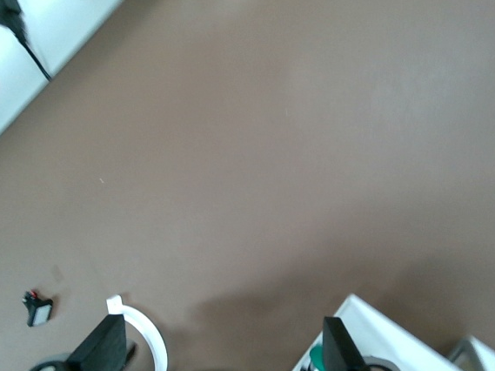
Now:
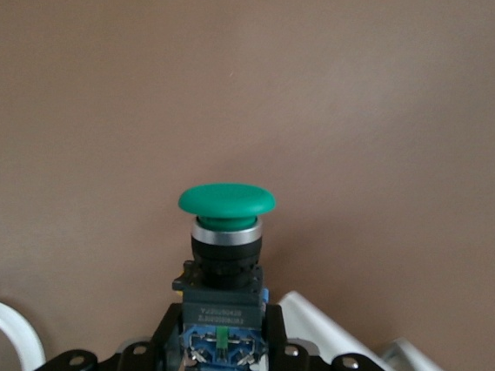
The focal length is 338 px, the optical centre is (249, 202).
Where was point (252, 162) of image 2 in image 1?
[312, 185]
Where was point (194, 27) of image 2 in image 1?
[252, 79]
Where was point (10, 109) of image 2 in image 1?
[126, 163]
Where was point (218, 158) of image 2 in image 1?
[283, 185]
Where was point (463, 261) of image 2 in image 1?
out of view
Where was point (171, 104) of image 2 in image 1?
[241, 144]
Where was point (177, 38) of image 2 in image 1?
[240, 91]
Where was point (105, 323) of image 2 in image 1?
[209, 323]
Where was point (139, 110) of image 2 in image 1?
[217, 152]
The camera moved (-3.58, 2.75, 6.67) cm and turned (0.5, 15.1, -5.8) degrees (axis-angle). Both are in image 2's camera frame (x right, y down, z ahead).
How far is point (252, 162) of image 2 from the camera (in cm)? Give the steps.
Same point in image 1: (312, 185)
Lens distortion: small
Without the rotation = (312, 185) rotated by (-0.5, -15.1, 5.8) degrees = (224, 190)
Shift in x = 224 - 252 = -28 px
Pixels from centre = 224 - 249 = -25 px
Depth = (focal length × move right - pixels from centre × move ahead) / shift = (338 × (-3.58) - (-25) × 6.67) / (-28) = (-1210.04 - (-166.75)) / (-28) = -1043.29 / (-28) = 37.3 cm
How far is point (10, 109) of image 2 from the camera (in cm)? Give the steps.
Same point in image 1: (126, 163)
Lens distortion: small
Without the rotation = (126, 163) rotated by (-0.5, -15.1, 5.8) degrees = (17, 142)
Shift in y = 142 - 109 = 33 px
Pixels from centre = 142 - 202 = -60 px
Depth = (focal length × move down - pixels from centre × move ahead) / shift = (338 × 2.75 - (-60) × 6.67) / 33 = (929.5 - (-400.2)) / 33 = 1329.7 / 33 = 40.3 cm
